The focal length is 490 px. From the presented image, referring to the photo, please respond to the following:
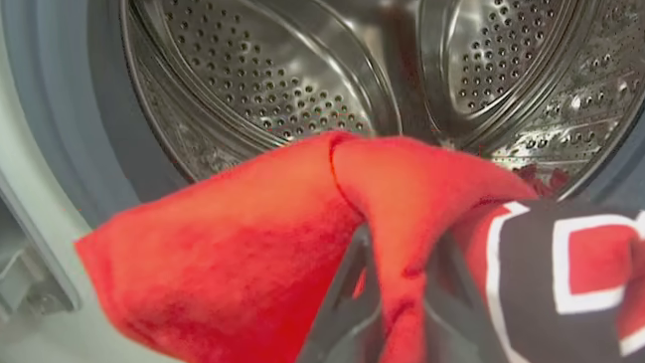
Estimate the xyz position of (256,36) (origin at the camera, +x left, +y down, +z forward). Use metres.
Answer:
(0.073, -0.165, 0.587)

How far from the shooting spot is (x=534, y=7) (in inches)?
22.24

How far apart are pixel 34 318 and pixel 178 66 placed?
39.9cm

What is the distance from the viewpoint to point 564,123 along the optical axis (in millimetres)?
534

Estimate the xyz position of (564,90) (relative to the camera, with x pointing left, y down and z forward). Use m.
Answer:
(-0.288, -0.111, 0.554)

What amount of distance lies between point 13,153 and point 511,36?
531 mm

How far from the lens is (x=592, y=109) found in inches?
19.42

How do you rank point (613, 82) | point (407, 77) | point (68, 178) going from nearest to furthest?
point (68, 178)
point (613, 82)
point (407, 77)

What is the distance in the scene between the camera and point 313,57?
598mm

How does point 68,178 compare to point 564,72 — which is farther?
point 564,72

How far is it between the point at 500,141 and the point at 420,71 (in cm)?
13.8

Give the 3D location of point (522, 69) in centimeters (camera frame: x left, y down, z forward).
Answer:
(-25.2, -14.4, 59.9)

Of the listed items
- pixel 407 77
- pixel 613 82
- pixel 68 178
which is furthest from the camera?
pixel 407 77

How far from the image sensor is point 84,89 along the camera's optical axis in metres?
0.209

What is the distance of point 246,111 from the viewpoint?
640 millimetres

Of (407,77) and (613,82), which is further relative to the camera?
(407,77)

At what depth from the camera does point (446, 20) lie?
0.571 meters

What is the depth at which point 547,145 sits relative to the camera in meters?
0.545

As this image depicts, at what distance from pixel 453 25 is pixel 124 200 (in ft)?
1.505

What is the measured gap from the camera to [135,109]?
0.254 metres

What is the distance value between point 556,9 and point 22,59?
560 millimetres

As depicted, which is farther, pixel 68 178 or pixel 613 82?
pixel 613 82

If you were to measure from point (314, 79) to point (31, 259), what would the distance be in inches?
16.47
